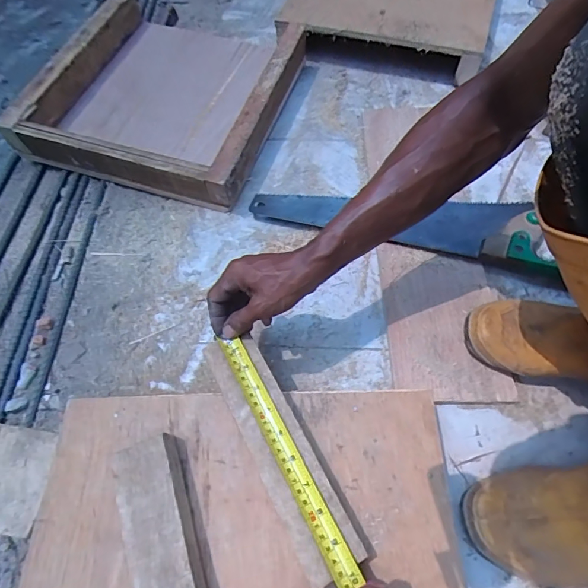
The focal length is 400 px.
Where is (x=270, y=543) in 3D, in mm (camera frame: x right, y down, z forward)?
(-21, 234, 380)

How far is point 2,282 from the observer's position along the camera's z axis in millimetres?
617

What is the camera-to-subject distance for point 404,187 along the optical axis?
0.375 m

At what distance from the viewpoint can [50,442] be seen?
488 millimetres

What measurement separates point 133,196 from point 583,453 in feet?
2.438

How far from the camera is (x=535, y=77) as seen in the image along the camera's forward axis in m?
0.293

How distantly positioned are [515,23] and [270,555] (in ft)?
3.570

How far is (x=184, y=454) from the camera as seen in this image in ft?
1.378

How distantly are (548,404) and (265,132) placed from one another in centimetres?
60.3

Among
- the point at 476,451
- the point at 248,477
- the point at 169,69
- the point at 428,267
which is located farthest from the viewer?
the point at 169,69

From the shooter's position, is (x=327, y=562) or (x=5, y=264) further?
(x=5, y=264)

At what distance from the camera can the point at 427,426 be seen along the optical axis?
0.423m

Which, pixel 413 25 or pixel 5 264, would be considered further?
pixel 413 25

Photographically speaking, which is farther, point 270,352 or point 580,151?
point 270,352

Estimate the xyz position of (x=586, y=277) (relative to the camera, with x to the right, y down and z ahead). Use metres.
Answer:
(0.233, -0.013, 0.309)

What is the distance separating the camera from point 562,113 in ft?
0.787

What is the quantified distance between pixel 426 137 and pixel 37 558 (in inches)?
21.32

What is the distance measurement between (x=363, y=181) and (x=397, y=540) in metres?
0.512

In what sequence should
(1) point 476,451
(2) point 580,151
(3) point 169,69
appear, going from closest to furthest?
1. (2) point 580,151
2. (1) point 476,451
3. (3) point 169,69

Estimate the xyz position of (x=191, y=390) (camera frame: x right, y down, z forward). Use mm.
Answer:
(-134, 126, 527)

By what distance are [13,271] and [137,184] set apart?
0.761 ft

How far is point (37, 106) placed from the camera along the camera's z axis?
0.683 metres

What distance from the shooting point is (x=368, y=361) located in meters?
0.527
